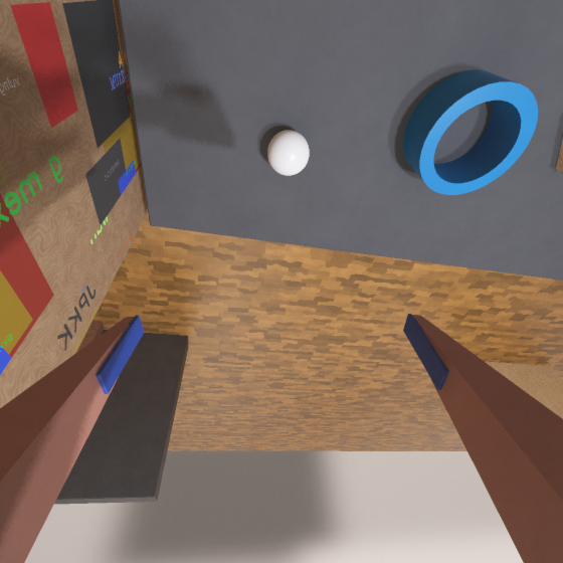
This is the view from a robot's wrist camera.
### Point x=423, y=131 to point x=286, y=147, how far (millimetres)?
131 mm

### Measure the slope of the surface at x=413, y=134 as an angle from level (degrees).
90 degrees

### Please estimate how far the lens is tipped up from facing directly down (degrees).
46 degrees

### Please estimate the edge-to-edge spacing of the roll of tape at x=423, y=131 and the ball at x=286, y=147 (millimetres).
105 mm

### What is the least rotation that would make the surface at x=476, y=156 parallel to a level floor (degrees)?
90 degrees

